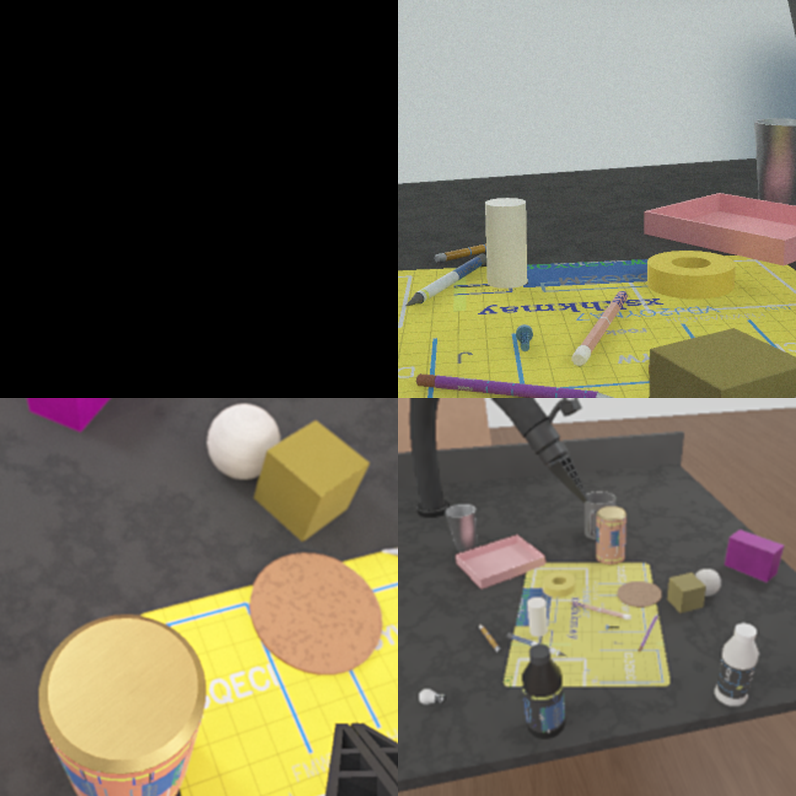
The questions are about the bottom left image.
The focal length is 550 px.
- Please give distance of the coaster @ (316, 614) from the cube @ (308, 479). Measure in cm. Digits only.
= 9.4
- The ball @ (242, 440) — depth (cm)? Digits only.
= 39.6
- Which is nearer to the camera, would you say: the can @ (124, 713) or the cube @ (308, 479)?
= can
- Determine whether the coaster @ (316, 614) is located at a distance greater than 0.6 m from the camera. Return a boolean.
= false
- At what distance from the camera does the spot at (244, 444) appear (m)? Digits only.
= 0.397
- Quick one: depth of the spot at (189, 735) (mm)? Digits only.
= 215
